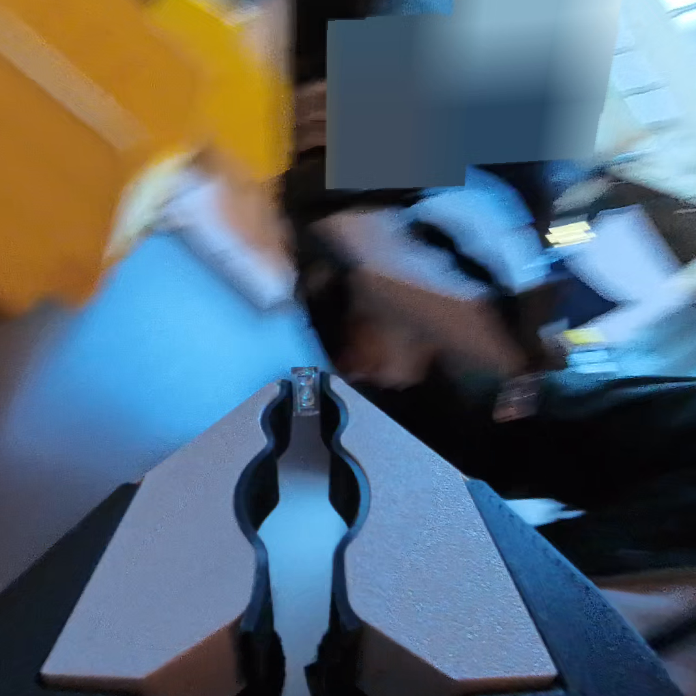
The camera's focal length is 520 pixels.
Q: Estimate depth: the surface at x=356, y=378. Use mm. Number only.
A: 239
Q: What's the extra depth of the surface at x=423, y=484 beyond the surface at x=67, y=657 in mm? Number only.
A: 35
Q: Which one is less deep in the scene, the surface at x=680, y=223 or the surface at x=166, y=671?
A: surface at x=166, y=671
Q: what depth is the surface at x=39, y=599 at
Use mm. Number only.
A: 66
Q: Need depth of the surface at x=395, y=634 from the camera. Use mm. Number only.
A: 64
Q: Give me the direct distance from the surface at x=395, y=634 to the surface at x=39, y=599. Use mm. Number only.
A: 50
